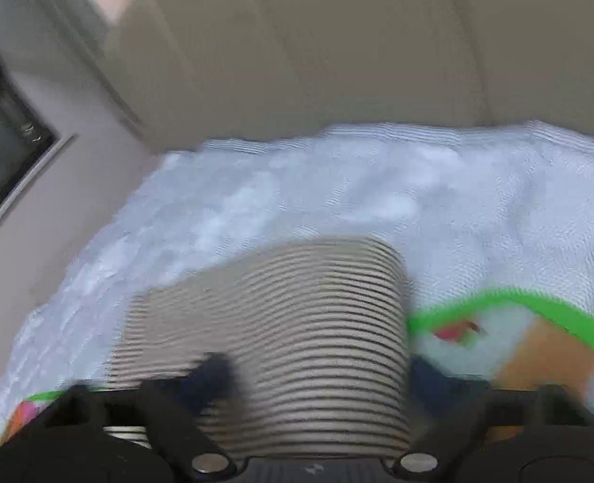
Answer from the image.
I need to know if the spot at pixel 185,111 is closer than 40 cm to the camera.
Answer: no
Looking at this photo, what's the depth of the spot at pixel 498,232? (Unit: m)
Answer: 0.200 m
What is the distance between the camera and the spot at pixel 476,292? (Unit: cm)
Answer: 17.1 cm
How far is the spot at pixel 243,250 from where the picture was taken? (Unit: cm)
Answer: 32.6 cm
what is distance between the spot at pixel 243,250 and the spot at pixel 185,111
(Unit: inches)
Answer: 14.3 in
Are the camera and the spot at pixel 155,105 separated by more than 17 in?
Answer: yes
